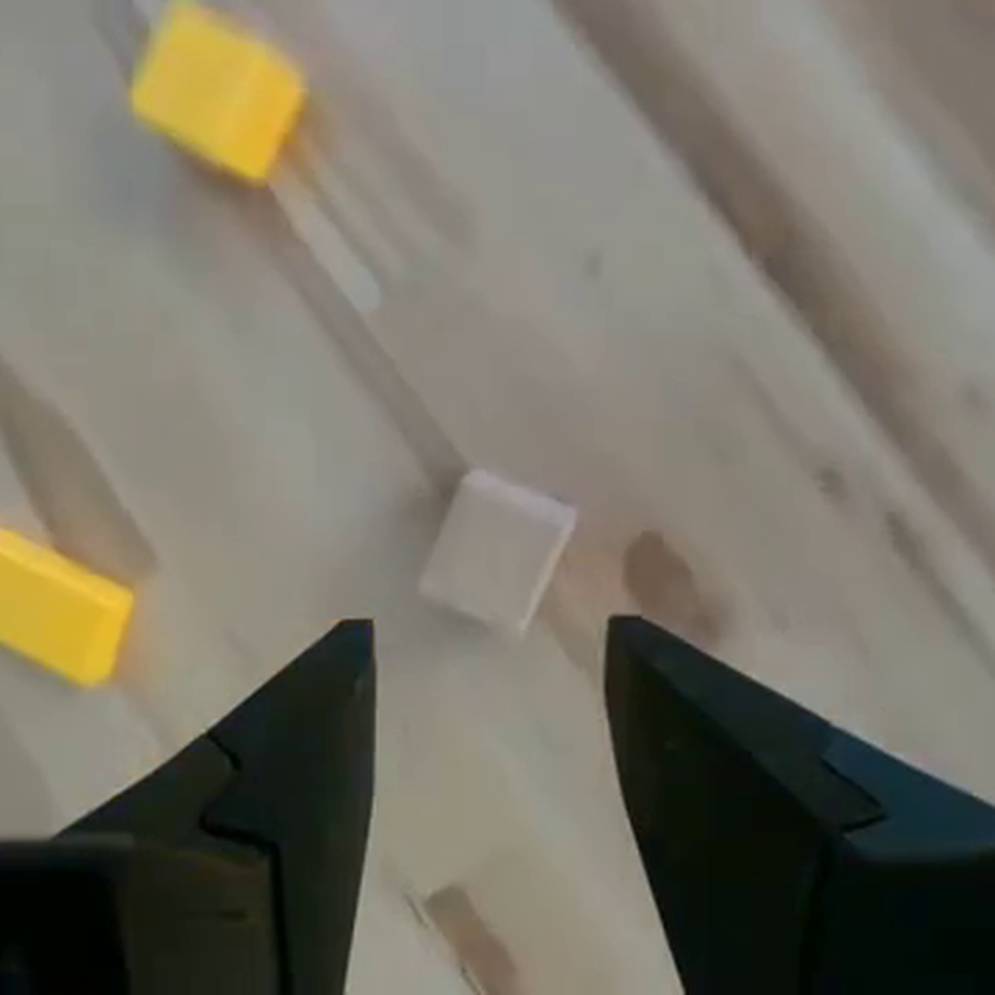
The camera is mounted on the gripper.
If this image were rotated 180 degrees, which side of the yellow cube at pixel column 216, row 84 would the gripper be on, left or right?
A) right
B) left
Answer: B
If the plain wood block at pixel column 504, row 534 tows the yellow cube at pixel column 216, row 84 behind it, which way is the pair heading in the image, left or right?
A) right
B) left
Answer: A
